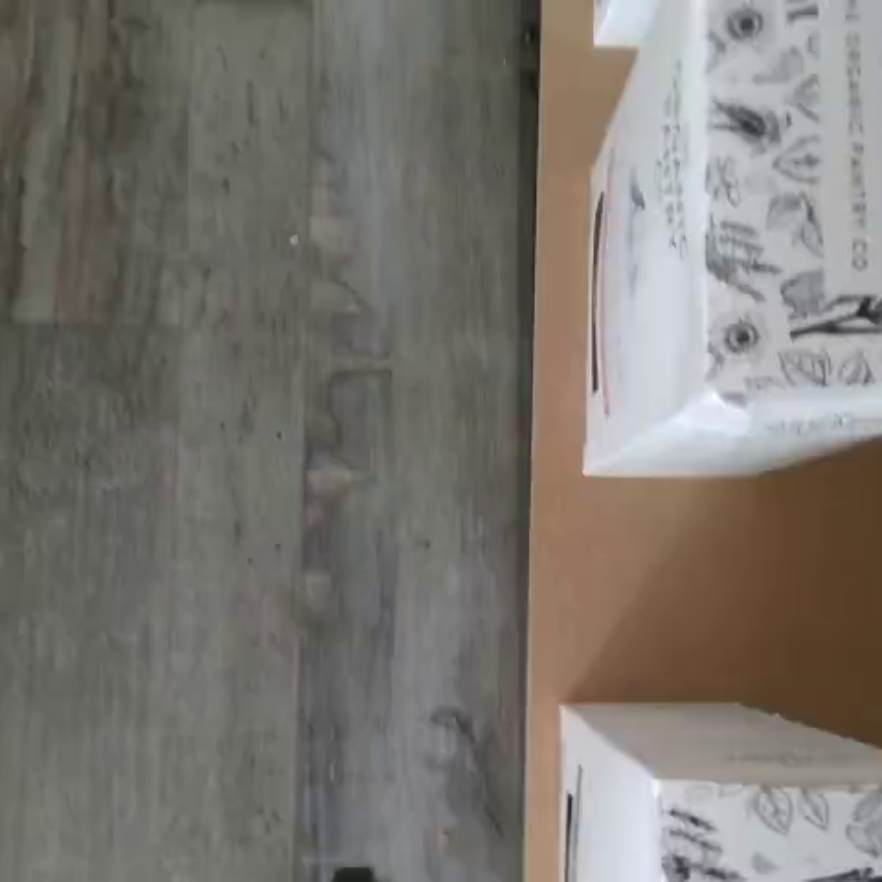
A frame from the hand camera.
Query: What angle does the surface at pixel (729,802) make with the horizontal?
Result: 8°
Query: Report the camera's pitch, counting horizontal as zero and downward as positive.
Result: 82°
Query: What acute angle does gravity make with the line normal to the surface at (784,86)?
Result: 6°
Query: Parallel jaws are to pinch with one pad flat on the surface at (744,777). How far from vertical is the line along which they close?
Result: 81°
